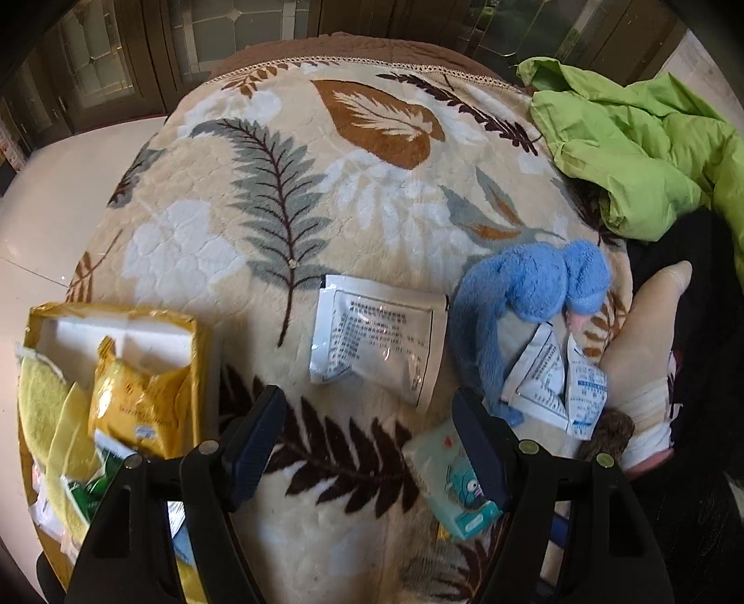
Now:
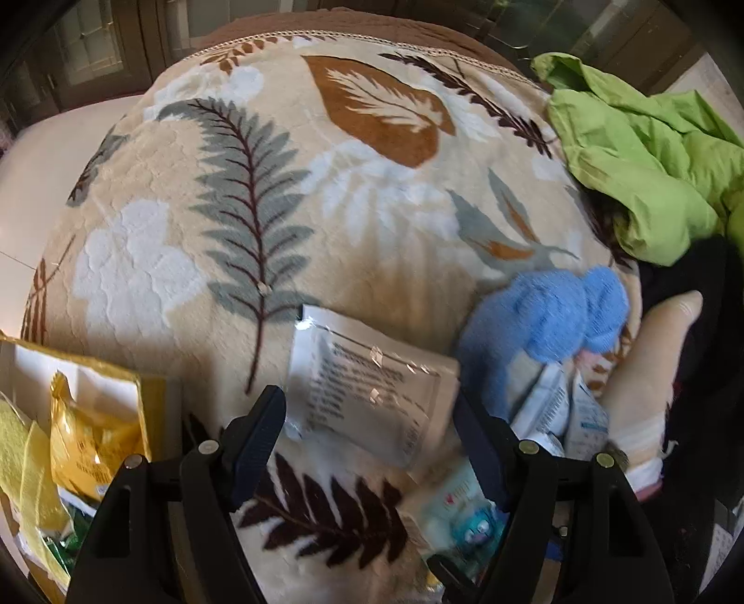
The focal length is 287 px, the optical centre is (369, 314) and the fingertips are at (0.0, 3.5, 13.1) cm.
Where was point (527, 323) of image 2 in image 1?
[509, 281]
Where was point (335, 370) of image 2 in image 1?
[352, 323]
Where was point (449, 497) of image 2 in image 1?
[448, 440]
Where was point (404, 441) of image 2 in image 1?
[410, 380]
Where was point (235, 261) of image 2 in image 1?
[269, 244]
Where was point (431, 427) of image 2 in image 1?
[430, 361]
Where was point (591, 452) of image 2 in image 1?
[591, 409]
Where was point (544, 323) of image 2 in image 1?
[525, 281]
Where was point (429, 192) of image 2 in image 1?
[424, 187]
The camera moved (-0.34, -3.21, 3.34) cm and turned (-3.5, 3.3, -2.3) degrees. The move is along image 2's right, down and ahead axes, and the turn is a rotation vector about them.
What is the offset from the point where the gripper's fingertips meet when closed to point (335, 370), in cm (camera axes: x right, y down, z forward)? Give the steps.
Match in image 1: (352, 323)
Lens distortion: small
With the camera's turn undone = (352, 323) rotated by (3.5, -3.3, 2.3) degrees = (335, 304)
Disparity in y = 304 − 370 = -66 px
Pixels from centre = 304 − 314 = -10 px
Depth = (focal length × move down − pixels from centre × move ahead) ÷ disparity = (287 × (-3.21) − (-10) × 3.34) ÷ (-66) = (-921.27 − (-33.4)) ÷ (-66) = -887.87 ÷ (-66) = 13.5 cm
Right of the camera = (x − centre x) × depth ÷ focal length = (335 − 369) × 13.5 ÷ 287 = -1.6 cm
Down from the camera = (y − centre y) × depth ÷ focal length = (370 − 314) × 13.5 ÷ 287 = 2.6 cm
From the fingertips = (right, down, depth) − fingertips = (-1.6, 2.6, 13.5) − (0.0, 3.5, 13.1) = (-1.6, -0.9, 0.4) cm
Would closing now pinch that exact spot? maybe
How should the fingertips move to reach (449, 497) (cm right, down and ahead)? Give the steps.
Match in image 1: (448, 440)
Lens distortion: too large to triangulate
Depth by eye ≈ 12.0 cm
Right of the camera ≈ 4.1 cm
Down from the camera ≈ 9.4 cm
From the fingertips = (right, down, depth) − fingertips = (4.1, 9.4, 12.0) − (0.0, 3.5, 13.1) = (4.1, 5.9, -1.1) cm
Would closing now pinch that exact spot? no
